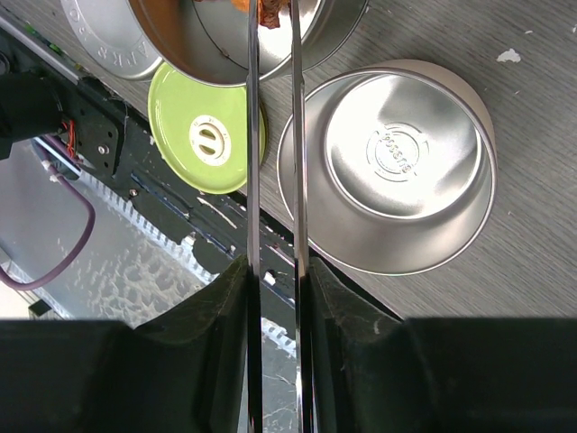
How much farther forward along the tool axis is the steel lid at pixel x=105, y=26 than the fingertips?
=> Close to 22.4 cm.
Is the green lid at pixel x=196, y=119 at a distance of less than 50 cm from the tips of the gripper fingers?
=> Yes.
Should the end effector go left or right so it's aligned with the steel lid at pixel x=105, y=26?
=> I'm going with left.
